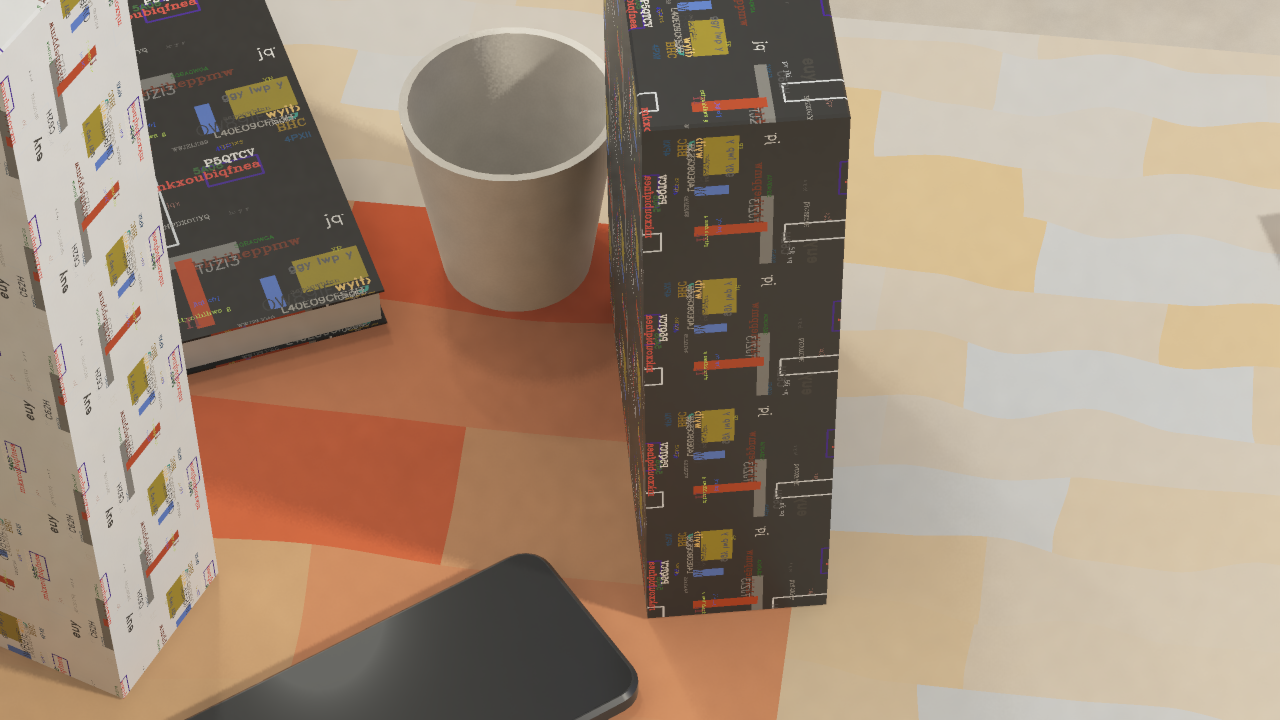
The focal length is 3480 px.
- far object the cup @ column 510, row 130 vs the box @ column 727, row 291: the cup
- the point at column 536, row 163 observed depth: 1235 mm
- camera range to the point at column 342, row 468: 1170 mm
- camera-nearest of the point at column 587, row 90 and the point at column 74, row 454: the point at column 74, row 454
- the point at column 228, row 330 z-depth: 1189 mm
